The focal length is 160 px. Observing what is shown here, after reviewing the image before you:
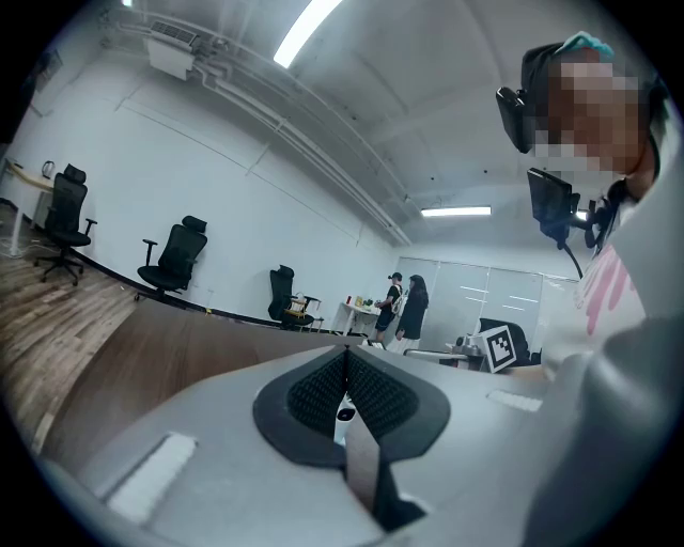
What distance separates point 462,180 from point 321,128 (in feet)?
9.291

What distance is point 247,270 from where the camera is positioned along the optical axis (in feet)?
7.139

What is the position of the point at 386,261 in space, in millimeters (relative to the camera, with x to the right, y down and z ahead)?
(1129, -200, 4317)

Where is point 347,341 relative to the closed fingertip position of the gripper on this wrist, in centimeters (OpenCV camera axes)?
(0.9, 37.1, 77.8)

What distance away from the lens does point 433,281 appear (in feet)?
11.055

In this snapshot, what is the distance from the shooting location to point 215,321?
48.6cm

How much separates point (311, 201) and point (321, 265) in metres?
1.185

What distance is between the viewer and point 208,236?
5.833 ft

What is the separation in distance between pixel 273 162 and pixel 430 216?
3.865m

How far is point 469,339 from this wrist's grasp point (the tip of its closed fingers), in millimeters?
285

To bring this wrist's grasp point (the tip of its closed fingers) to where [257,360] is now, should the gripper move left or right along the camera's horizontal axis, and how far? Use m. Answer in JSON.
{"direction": "left", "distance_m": 0.265}

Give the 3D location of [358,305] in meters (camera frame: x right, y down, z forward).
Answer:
(0.320, 0.863, 3.731)

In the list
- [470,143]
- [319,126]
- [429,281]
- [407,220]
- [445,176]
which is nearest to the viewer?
[470,143]

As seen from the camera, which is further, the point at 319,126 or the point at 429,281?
the point at 429,281

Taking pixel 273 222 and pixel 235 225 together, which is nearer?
pixel 235 225

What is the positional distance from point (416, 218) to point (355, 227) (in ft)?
6.105

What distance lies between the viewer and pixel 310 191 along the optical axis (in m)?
2.684

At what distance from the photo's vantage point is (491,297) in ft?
7.962

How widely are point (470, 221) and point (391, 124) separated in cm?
274.5

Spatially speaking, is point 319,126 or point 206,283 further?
point 319,126

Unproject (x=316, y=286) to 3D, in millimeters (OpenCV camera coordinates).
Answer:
(-529, 346, 2990)

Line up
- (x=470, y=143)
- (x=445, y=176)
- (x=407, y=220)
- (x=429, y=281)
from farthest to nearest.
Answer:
(x=407, y=220)
(x=429, y=281)
(x=445, y=176)
(x=470, y=143)

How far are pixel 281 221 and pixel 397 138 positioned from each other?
2.513 m

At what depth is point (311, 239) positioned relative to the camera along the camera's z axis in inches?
110.89

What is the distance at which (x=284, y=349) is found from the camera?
535 millimetres

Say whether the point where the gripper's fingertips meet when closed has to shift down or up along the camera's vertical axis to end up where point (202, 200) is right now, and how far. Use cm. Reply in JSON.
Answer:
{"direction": "up", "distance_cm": 96.5}

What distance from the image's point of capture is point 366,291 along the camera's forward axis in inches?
153.07
